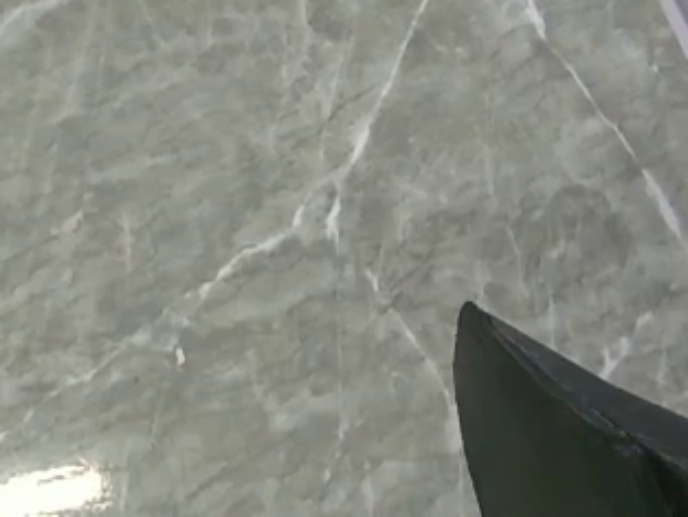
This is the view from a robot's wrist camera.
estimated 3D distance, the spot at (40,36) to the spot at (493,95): 23 cm
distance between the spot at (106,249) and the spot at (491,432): 29 cm
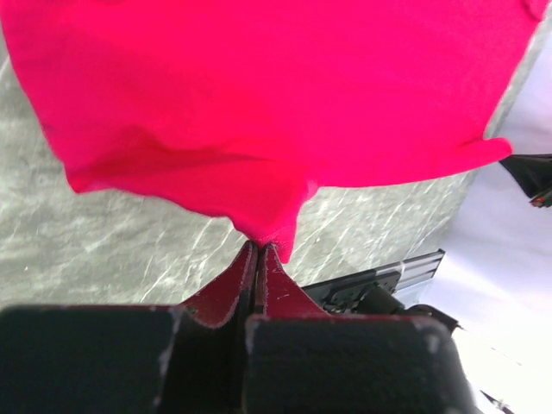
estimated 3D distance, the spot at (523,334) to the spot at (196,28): 78 cm
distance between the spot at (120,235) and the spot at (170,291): 8 cm
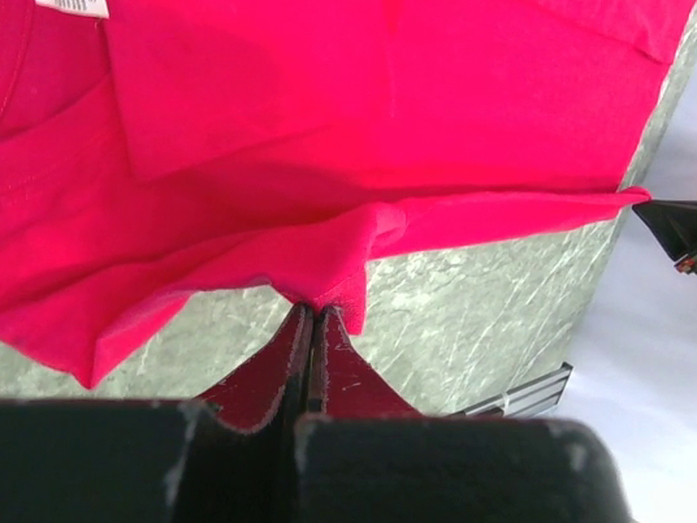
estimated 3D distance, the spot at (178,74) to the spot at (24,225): 10 cm
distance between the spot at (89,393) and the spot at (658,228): 59 cm
